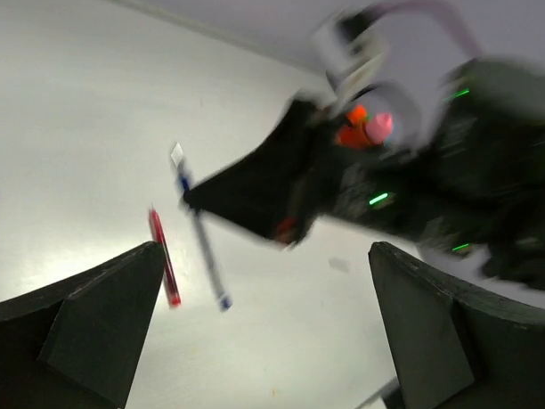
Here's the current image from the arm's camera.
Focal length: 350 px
[request] Find the distance between the point at (419, 254) and the camera. In cm, please.
[reply] 77.7
[request] Depth of the point at (488, 363) from the viewer in cm?
[reply] 6.9
[request] How distant is the point at (168, 184) from the point at (509, 140) in cm?
[reply] 38.3
